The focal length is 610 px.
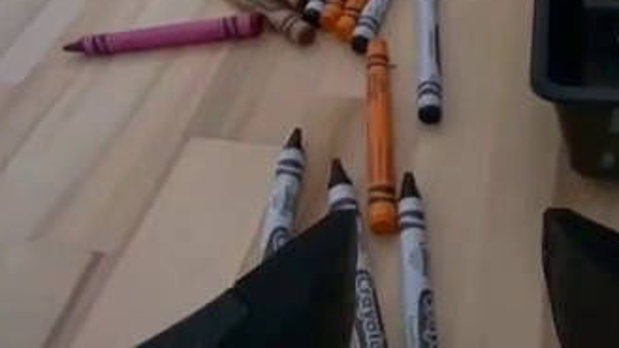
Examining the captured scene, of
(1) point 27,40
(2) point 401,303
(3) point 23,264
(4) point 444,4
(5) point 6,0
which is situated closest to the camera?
(2) point 401,303

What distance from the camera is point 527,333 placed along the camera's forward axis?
16.1 cm

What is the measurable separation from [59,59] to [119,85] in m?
0.043

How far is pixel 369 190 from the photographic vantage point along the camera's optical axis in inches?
7.73

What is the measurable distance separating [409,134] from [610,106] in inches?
3.33

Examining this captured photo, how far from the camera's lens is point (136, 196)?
0.229 metres

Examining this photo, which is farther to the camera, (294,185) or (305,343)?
(294,185)

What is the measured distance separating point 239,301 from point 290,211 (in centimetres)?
12.9

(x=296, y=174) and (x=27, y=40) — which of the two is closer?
(x=296, y=174)

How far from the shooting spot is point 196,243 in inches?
8.25

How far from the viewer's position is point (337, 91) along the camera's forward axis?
23.5 cm

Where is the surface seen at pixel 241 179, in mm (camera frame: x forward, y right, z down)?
(221, -23, 2)

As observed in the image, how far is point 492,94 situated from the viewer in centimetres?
21.3

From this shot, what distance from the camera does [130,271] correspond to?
210 mm

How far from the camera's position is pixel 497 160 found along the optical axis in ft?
0.642

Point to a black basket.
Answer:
(589,74)

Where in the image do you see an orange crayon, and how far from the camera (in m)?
[380,140], 0.206 m

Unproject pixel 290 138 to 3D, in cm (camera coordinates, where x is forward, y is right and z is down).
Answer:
(22.0, -0.6, -1.3)

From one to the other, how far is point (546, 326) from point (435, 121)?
8.1 centimetres
